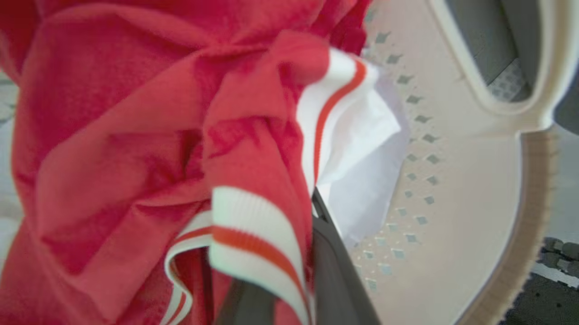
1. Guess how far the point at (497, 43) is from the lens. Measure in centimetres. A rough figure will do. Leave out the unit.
23
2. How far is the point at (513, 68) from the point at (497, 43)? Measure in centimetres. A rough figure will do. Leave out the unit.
4
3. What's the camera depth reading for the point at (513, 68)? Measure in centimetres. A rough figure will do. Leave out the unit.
24
